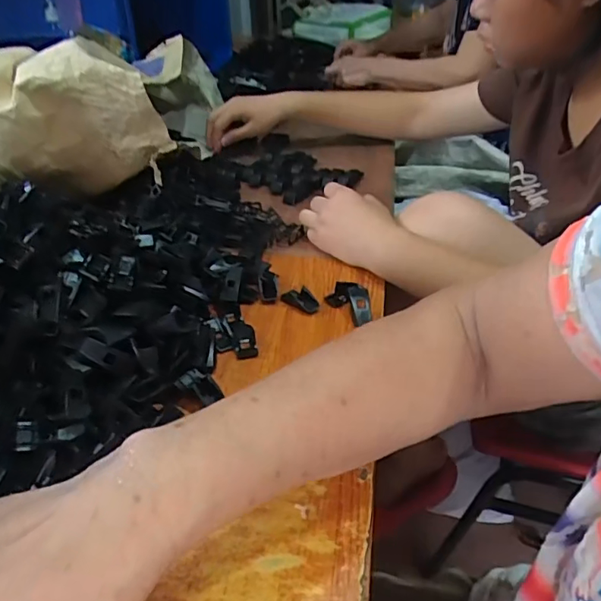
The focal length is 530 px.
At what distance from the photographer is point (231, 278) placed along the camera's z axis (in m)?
0.522

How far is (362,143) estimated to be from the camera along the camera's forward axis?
960mm

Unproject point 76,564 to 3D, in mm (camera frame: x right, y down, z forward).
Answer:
(-86, 101, 202)

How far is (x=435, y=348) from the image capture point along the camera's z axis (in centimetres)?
29.7

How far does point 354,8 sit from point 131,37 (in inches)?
61.94

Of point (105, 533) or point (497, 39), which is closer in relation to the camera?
point (105, 533)

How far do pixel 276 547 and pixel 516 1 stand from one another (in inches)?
23.36

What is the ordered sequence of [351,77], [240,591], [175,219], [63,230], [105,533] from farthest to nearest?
[351,77] > [175,219] > [63,230] > [240,591] > [105,533]

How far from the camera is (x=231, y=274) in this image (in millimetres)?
527

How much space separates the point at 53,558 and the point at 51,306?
0.817ft

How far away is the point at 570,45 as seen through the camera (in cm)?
63.3

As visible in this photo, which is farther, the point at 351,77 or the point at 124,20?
the point at 351,77

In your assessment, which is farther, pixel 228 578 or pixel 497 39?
pixel 497 39

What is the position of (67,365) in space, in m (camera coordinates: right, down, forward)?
(-0.172, 0.048, 0.392)

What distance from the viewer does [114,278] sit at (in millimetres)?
455

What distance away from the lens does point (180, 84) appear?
101.8 centimetres

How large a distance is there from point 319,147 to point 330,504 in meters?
0.777

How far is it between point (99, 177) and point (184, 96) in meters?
0.419

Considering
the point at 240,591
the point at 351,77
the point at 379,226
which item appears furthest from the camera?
the point at 351,77

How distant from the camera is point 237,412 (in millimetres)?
256

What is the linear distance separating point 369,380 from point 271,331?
0.205 metres

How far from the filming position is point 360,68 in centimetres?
133.6

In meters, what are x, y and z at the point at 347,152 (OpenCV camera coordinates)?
(0.088, -0.274, 0.977)
